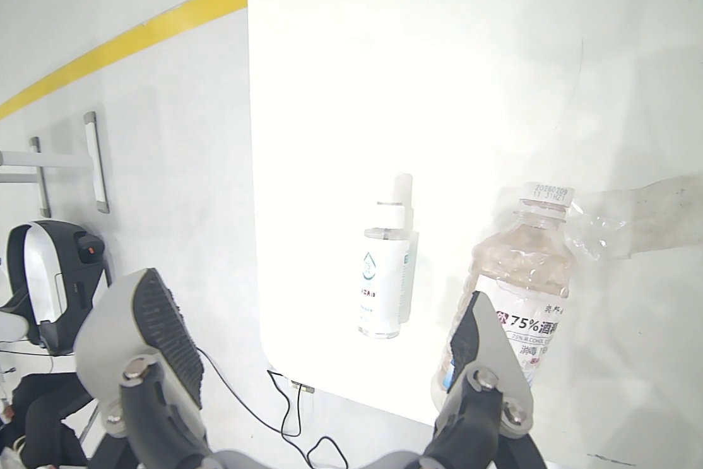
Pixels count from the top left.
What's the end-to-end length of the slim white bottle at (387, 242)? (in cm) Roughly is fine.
Approx. 14cm.
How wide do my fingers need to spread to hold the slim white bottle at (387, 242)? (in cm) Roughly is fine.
Approx. 4cm.
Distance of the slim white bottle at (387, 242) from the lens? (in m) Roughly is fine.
Approx. 0.25m.
